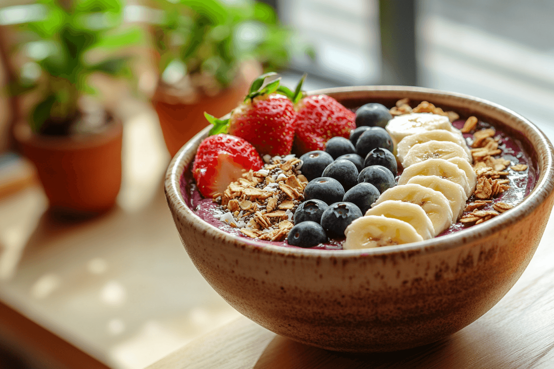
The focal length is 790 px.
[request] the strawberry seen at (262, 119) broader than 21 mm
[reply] yes
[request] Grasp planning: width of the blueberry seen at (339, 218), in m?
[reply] That'd be about 0.015 m.
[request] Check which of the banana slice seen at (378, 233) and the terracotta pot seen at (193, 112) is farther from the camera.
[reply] The farther one is the terracotta pot.
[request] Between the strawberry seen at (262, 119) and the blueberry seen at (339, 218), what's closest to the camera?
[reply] The blueberry, I think.
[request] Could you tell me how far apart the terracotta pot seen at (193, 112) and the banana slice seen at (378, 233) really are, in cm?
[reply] Looks like 38.0 cm.
